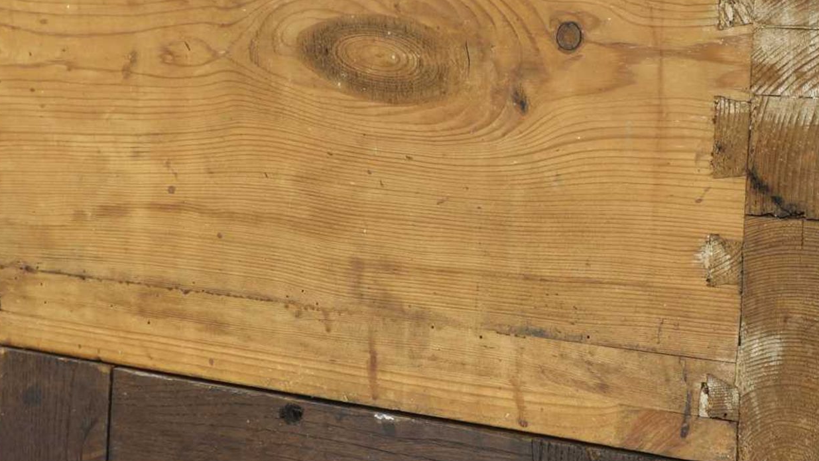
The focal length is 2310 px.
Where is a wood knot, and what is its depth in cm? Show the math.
Pixel: (384, 58)
Edge pixels: (298, 42), (464, 73)
Span in pixels = sqrt((464 - 298)^2 + (73 - 42)^2) = 169 px
Actual span: about 10.0 cm
Depth = focal length * actual span / span in pixels = 2310 * 10.0 / 169 = 136.7 cm
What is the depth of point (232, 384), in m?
1.47
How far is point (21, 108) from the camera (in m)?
1.52
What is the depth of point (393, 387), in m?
1.40
